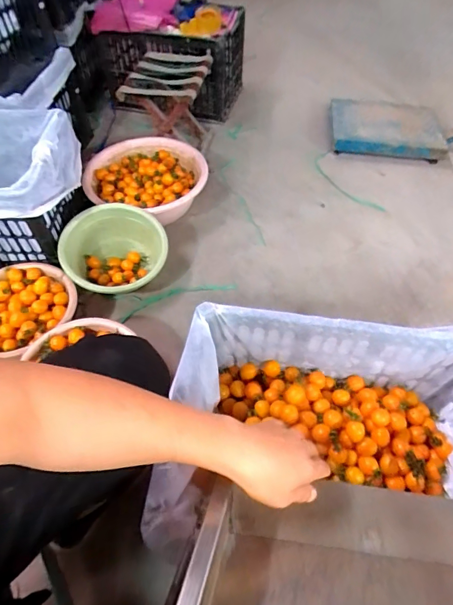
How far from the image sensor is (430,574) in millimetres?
382

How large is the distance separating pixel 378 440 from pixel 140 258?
2.411 ft

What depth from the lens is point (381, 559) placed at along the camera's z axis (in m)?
0.394

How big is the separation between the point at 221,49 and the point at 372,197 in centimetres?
78.0

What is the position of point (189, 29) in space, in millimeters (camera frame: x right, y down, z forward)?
(-136, -1005, 1387)

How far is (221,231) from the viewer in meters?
1.150

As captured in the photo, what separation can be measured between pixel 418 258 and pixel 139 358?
36.82 inches

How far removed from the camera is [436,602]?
1.181ft

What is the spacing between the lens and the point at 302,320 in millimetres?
612

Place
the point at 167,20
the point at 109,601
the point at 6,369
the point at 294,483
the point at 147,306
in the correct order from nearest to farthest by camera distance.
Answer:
the point at 6,369
the point at 294,483
the point at 109,601
the point at 147,306
the point at 167,20

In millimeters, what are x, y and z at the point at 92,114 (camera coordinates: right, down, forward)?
(-527, -741, 1482)

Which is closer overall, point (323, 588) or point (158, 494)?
point (323, 588)

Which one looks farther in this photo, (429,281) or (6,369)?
(429,281)

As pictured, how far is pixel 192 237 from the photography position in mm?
1133

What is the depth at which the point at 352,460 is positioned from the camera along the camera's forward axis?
2.040 feet

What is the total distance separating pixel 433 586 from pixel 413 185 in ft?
3.804

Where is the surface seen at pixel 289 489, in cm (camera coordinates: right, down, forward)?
(5.9, 17.6, 35.5)

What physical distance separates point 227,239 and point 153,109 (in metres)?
0.571

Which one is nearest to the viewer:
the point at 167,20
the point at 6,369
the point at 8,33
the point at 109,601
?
the point at 6,369

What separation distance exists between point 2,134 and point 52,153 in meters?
0.252

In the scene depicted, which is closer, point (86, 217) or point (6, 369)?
point (6, 369)

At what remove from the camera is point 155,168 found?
1195mm

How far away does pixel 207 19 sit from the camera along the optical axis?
1.362m
